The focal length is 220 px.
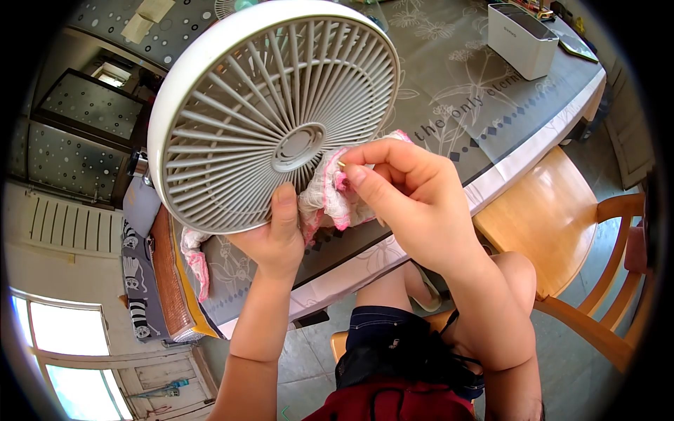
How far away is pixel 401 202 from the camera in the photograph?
131mm

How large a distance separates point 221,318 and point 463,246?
435 millimetres

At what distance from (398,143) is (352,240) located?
0.160m

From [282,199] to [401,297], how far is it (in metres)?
0.473

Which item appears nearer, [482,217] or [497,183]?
[497,183]

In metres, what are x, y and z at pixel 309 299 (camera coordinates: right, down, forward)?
(-0.031, 0.112, 0.285)

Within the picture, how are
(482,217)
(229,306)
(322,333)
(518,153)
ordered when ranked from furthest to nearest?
(322,333) > (482,217) > (229,306) > (518,153)

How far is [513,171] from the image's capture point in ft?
0.615

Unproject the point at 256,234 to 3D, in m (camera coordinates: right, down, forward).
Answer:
(-0.065, 0.014, 0.179)

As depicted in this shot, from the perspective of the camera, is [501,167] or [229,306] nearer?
[501,167]

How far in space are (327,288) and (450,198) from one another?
0.206 metres

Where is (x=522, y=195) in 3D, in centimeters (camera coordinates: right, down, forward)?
(52.7, -6.6, 41.8)

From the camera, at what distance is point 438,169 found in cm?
12.3

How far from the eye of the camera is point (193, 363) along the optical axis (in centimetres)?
158.7

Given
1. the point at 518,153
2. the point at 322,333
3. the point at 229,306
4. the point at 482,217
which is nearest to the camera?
the point at 518,153

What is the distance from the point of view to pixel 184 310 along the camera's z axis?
1112 millimetres

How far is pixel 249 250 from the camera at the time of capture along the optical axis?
0.596 feet

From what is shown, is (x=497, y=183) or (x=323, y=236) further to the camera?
(x=323, y=236)

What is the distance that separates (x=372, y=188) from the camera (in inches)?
5.50

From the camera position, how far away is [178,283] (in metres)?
1.170

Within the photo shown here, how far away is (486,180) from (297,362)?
1.385m

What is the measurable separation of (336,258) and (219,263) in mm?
252

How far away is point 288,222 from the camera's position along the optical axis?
16.4 cm
